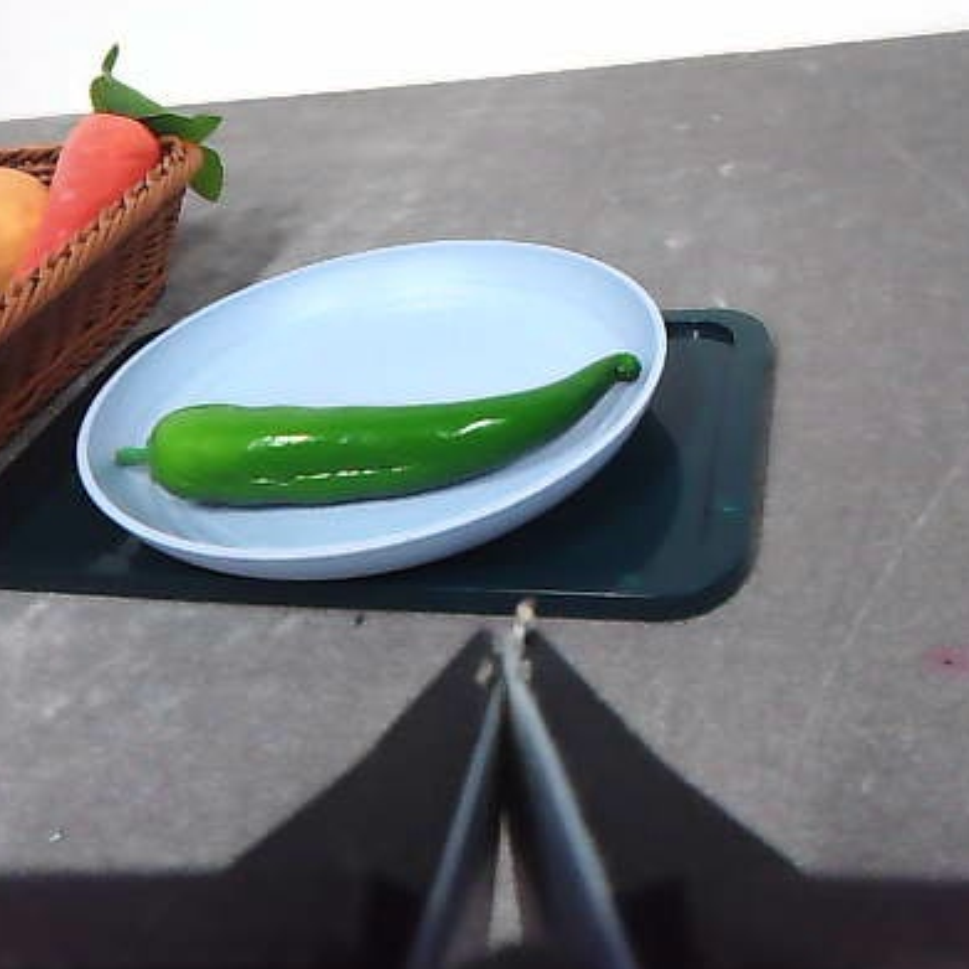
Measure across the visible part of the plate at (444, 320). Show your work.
Physical size ≈ 18.8 cm
Edges: (82, 485), (666, 339)
Size in the image = √((666 − 82)² + (485 − 339)²) = 602 px
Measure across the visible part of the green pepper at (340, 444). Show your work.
Physical size ≈ 13.7 cm
Edges: (150, 468), (583, 415)
Size in the image = √((583 − 150)² + (468 − 415)²) = 436 px
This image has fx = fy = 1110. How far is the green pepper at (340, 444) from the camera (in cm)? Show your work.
Distance from the camera = focal length × physical size / size in the image = 1110 × 13.7 / 436 = 34.9 cm
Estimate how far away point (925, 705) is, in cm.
26.4
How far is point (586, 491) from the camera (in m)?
0.345
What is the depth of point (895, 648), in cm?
28.1
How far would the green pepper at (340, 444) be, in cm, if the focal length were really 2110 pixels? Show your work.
Distance from the camera = focal length × physical size / size in the image = 2110 × 13.7 / 436 = 66.3 cm
